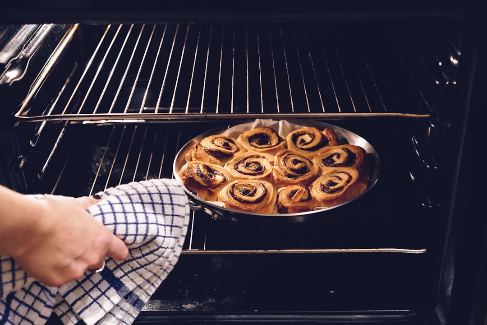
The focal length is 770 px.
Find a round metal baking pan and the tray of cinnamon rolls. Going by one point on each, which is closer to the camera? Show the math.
Round metal baking pan: at (278, 127), depth ~ 101.0 cm
Tray of cinnamon rolls: at (275, 169), depth ~ 91.6 cm
Depths: 91.6 < 101.0
Answer: tray of cinnamon rolls
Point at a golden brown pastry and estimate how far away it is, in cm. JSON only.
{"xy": [250, 196], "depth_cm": 86.6}
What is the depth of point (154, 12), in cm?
67.4
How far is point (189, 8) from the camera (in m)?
0.675
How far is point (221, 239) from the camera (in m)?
0.885
